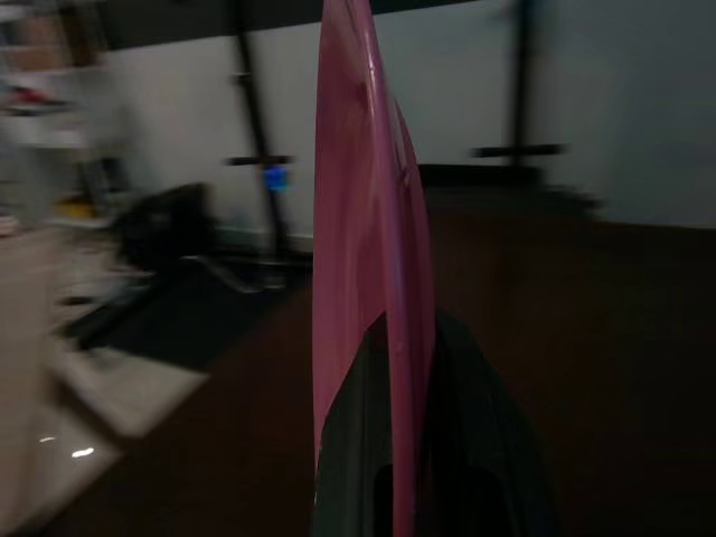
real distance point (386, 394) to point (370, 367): 0.3 inches
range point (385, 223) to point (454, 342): 1.2 inches
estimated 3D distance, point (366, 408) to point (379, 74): 2.1 inches
